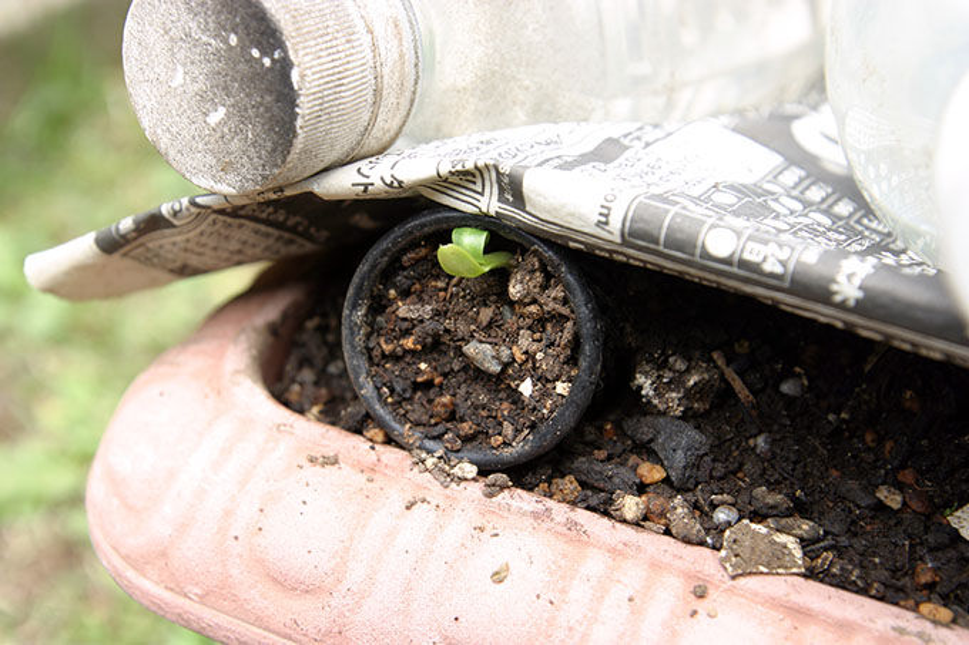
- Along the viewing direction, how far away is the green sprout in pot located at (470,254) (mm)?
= 264
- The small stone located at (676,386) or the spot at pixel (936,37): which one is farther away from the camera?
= small stone located at (676,386)
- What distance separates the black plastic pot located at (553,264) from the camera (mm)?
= 262
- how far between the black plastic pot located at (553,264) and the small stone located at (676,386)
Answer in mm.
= 39
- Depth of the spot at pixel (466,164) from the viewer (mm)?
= 254
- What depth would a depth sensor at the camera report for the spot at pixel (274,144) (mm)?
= 255
